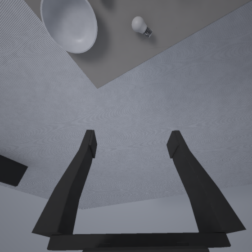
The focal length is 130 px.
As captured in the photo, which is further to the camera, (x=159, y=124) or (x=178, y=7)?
(x=159, y=124)

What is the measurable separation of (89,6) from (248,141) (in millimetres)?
2597

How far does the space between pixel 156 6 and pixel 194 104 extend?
1415mm

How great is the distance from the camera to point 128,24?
11.82 inches

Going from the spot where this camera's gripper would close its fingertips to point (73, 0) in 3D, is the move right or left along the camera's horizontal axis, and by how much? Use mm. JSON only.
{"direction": "left", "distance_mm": 112}

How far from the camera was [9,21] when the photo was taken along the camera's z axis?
3.184ft

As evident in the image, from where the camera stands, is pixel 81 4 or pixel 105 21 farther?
pixel 105 21

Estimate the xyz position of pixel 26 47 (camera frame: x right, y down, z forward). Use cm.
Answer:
(-82.0, -64.5, 109.4)

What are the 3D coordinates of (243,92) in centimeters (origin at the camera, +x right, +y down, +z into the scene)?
(122.6, -34.5, 137.9)

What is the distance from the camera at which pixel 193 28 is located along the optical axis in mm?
305

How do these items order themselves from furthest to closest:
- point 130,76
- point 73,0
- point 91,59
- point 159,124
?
point 159,124
point 130,76
point 91,59
point 73,0

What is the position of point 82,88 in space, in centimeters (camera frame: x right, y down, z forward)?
(-44.6, -38.6, 135.9)

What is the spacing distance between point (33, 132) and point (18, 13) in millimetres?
1413

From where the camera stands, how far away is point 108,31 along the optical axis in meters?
0.311

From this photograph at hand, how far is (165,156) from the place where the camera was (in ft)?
7.559

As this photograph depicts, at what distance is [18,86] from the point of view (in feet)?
4.432

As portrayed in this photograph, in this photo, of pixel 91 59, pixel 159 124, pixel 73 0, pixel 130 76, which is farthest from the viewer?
pixel 159 124

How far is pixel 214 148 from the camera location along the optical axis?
6.873ft

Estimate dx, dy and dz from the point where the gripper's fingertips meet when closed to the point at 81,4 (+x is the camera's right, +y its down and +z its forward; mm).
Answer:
(-97, -259, 149)

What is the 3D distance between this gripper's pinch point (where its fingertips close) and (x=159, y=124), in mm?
1662

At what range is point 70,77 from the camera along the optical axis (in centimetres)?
127.6

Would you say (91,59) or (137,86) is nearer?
(91,59)

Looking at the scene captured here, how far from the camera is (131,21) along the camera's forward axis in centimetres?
29.7

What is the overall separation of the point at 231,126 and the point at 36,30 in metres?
2.298

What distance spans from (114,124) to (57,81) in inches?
31.34

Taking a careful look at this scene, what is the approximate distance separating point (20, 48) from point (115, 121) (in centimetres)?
111.9
